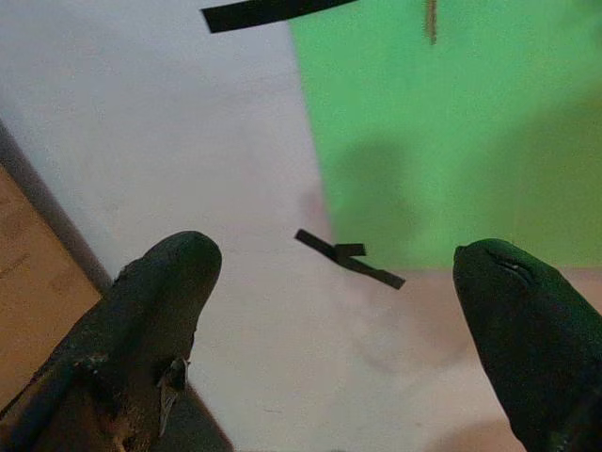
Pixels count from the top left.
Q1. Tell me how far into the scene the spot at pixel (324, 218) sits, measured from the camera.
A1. 37.6 cm

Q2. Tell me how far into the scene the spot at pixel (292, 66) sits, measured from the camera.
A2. 29.3 cm

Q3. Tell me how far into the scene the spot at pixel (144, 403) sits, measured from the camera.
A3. 6.6 cm

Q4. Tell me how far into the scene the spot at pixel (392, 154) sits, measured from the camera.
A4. 31.7 cm

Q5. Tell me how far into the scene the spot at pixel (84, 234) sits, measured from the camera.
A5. 47.4 cm

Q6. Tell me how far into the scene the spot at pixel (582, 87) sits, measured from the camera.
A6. 25.8 cm

